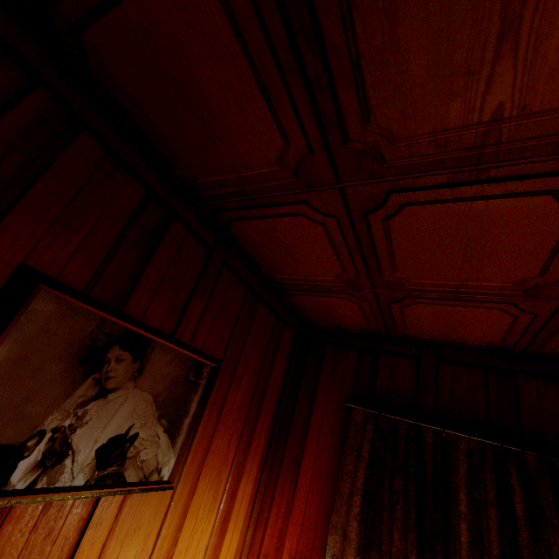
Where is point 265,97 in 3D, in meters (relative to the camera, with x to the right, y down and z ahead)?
(-0.04, -0.54, 0.84)

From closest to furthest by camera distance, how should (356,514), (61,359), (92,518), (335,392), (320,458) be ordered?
(61,359) < (92,518) < (356,514) < (320,458) < (335,392)

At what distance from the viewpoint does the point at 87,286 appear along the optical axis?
1.01 m

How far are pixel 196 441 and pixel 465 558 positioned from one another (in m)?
1.56

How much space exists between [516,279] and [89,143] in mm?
1810

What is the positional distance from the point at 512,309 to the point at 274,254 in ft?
4.23

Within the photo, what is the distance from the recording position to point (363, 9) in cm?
61

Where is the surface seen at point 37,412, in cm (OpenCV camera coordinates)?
(-77, 42, 89)

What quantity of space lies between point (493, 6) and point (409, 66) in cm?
17

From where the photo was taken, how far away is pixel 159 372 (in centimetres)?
128

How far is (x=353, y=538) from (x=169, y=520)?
1.13m

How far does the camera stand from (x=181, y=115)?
3.21 feet

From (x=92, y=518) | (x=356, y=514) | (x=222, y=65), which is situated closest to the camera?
(x=222, y=65)

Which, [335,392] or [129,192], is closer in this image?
[129,192]

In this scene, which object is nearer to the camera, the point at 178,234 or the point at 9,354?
the point at 9,354

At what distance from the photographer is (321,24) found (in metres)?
0.65

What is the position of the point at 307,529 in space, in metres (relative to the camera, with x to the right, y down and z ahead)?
(0.19, 1.72, 1.92)

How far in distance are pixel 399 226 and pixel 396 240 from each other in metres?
0.10

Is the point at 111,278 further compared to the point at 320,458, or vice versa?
the point at 320,458

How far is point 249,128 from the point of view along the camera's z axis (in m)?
0.95

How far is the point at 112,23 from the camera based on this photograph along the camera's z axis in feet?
2.54

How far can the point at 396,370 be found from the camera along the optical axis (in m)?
2.19

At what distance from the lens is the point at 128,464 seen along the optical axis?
3.82 feet
